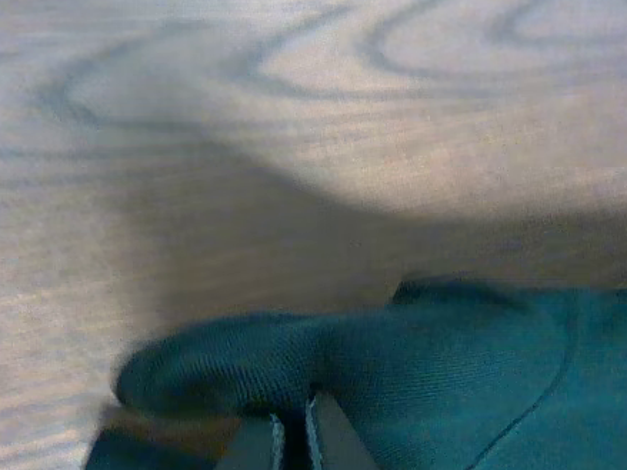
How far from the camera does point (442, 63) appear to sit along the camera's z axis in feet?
1.080

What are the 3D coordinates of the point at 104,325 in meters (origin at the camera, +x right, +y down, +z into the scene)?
(-0.110, 0.047, 0.239)

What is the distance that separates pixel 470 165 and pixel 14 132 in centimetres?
27.9

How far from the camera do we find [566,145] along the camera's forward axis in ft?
1.096

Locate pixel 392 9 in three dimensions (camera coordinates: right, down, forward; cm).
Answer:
(5.5, -16.0, 33.2)

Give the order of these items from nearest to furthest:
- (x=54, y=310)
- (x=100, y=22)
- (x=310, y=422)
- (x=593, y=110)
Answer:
(x=310, y=422)
(x=54, y=310)
(x=100, y=22)
(x=593, y=110)

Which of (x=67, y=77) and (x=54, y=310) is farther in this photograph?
(x=67, y=77)

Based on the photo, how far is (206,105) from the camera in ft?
0.930

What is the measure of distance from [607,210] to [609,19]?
164 millimetres

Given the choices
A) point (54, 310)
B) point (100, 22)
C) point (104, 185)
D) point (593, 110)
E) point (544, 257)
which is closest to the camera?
point (54, 310)

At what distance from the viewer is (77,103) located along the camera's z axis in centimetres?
26.7

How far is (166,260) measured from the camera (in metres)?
0.254

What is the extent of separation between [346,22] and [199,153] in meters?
0.141

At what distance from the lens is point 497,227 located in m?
0.305

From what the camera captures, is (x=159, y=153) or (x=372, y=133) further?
(x=372, y=133)

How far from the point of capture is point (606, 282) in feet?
1.023

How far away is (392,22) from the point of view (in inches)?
12.97

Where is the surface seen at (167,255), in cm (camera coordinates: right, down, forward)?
(-8.1, 1.1, 25.6)

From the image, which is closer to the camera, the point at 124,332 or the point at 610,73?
the point at 124,332

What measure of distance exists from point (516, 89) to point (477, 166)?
0.238 feet

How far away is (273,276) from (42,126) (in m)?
0.158

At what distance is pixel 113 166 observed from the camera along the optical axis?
0.262 m

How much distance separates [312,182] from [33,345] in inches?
6.94
